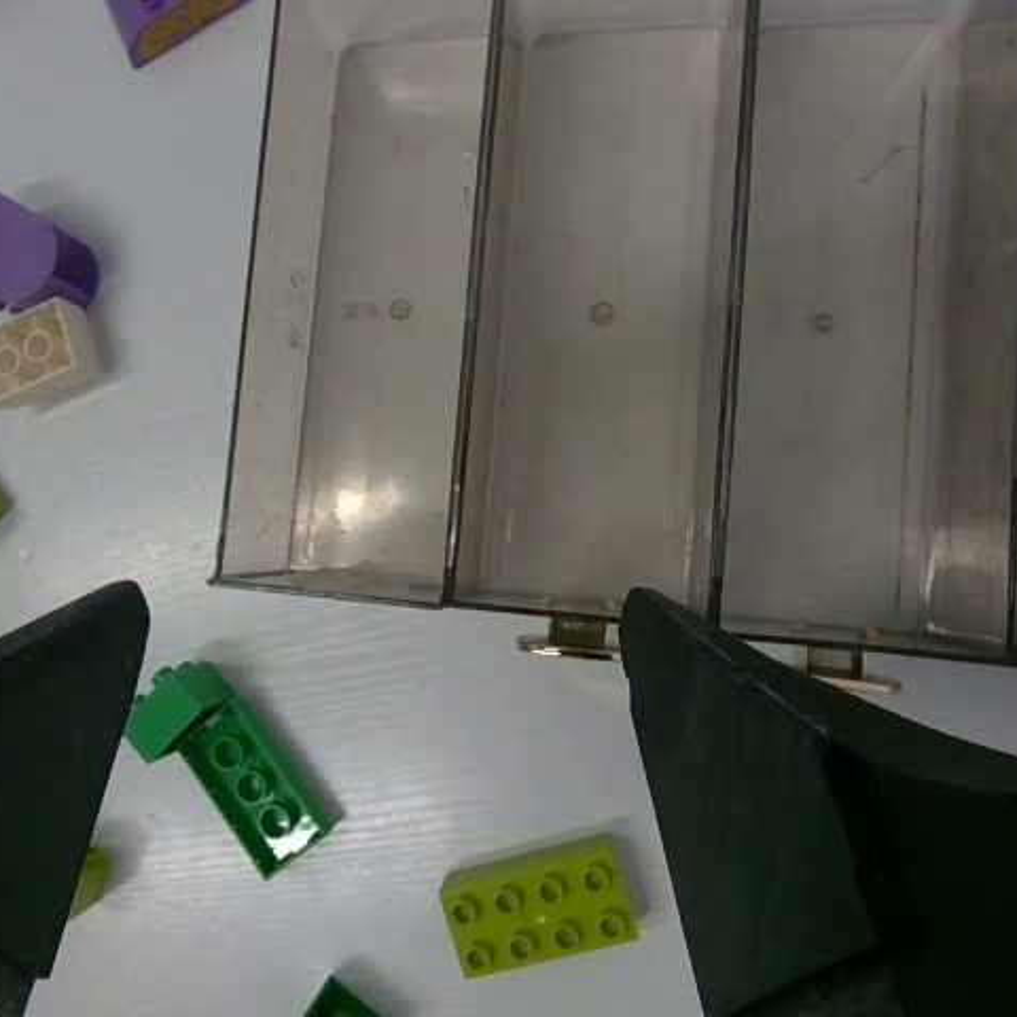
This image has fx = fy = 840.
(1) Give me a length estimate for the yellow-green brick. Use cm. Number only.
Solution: 6.5
